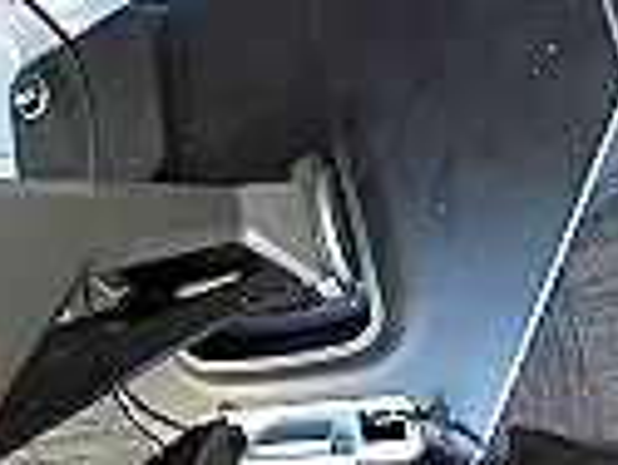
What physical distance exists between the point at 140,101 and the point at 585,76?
17.25 inches

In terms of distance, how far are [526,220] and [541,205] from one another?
0.054ft

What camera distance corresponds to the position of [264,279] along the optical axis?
0.884ft

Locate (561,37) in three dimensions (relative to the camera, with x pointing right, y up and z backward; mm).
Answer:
(207, 161, -362)

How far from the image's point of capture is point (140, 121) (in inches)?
19.22

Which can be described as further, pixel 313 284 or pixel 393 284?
pixel 393 284

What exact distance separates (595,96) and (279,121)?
0.934 feet

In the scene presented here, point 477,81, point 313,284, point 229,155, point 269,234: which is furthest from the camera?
point 229,155

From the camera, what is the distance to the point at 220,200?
226 mm

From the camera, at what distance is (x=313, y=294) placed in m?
0.35

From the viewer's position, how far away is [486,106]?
14.87 inches

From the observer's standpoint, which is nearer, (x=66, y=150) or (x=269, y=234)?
(x=269, y=234)

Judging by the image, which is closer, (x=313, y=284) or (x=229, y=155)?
(x=313, y=284)

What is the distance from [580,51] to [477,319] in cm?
23.4

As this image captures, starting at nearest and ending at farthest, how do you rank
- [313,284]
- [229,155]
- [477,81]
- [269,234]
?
[269,234] < [313,284] < [477,81] < [229,155]

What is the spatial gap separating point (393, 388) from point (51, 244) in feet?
1.10

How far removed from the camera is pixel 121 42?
50.2cm

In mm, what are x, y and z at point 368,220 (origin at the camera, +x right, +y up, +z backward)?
(55, 11, -403)

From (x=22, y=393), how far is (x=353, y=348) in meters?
0.29

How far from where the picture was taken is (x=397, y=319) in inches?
15.42

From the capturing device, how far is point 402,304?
0.39m

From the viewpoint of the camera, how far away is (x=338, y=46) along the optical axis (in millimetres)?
422

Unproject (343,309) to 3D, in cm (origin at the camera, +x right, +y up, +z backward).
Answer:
(3.4, -7.6, -43.0)
